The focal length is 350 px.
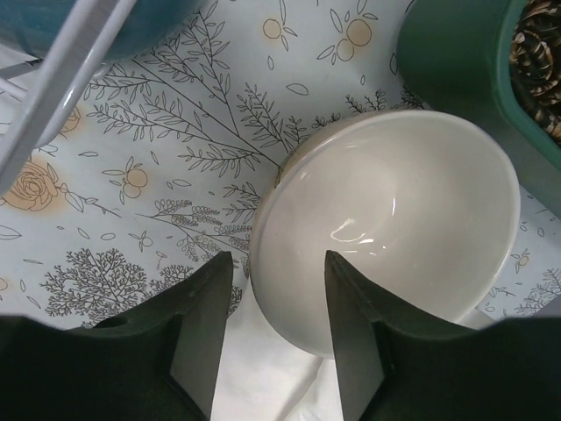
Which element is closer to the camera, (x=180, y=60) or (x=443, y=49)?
(x=443, y=49)

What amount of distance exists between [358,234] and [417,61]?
3.62 inches

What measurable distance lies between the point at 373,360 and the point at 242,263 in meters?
0.141

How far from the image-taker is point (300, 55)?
6.46 inches

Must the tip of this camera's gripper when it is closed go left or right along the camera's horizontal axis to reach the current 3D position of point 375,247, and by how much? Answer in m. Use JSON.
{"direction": "right", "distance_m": 0.055}

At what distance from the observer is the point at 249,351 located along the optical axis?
0.694ft

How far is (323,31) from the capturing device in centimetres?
16.2

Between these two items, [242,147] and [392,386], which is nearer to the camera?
[392,386]

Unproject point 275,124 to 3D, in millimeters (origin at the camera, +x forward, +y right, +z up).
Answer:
(175, -3, 46)

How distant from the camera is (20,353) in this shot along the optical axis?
0.035 meters

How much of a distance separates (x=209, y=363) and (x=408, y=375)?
6.7 centimetres

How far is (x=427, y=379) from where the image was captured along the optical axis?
5.2 cm

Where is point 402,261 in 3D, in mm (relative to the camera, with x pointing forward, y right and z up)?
(187, 66, -26)

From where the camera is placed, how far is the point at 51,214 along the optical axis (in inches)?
6.85

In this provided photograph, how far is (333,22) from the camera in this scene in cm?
16.1

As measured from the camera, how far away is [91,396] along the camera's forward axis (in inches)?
1.87

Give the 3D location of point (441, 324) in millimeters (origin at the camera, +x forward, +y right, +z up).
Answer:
(73, 34, -23)

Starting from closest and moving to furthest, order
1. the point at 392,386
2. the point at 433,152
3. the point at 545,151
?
the point at 392,386 < the point at 545,151 < the point at 433,152

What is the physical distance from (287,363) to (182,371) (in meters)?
0.166

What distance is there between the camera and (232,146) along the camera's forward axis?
0.176 metres

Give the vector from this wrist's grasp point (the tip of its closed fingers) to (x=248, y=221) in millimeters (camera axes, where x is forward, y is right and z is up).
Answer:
(45, -17, 15)

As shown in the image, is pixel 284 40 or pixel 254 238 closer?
pixel 254 238

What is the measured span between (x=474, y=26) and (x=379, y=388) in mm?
108

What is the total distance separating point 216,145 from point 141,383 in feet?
0.438

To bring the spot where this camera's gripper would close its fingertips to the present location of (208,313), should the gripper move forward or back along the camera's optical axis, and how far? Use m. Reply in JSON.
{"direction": "back", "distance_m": 0.047}

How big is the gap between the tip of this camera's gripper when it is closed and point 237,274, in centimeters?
6.5

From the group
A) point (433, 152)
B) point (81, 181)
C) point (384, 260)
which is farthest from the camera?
point (384, 260)
